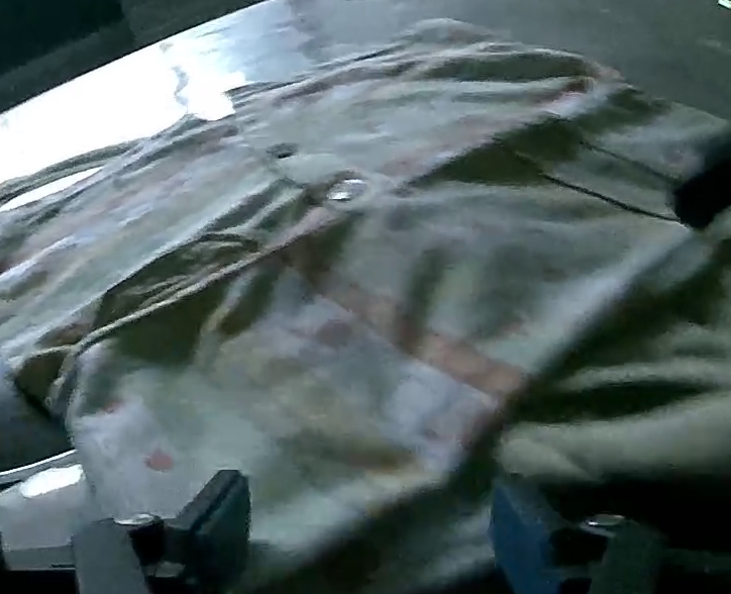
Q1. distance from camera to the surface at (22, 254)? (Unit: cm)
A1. 34.7 centimetres

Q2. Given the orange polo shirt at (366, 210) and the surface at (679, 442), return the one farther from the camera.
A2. not in the image

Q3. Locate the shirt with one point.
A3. (324, 285)

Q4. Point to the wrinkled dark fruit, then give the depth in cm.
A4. not visible

